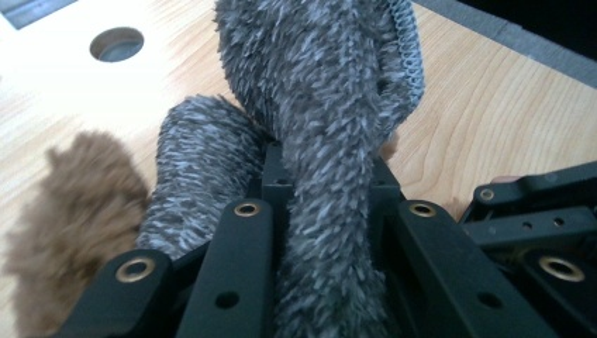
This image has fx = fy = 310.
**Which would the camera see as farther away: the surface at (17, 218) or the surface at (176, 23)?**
the surface at (176, 23)

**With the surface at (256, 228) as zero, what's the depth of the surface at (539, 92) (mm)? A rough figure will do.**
204 millimeters

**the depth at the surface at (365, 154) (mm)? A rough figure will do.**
82 millimeters

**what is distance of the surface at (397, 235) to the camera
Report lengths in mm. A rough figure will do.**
75 millimeters

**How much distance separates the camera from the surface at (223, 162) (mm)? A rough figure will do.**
144 millimeters

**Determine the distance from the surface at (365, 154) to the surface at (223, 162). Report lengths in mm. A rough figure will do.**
82 millimeters

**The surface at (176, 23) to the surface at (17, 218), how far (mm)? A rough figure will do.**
217 millimeters

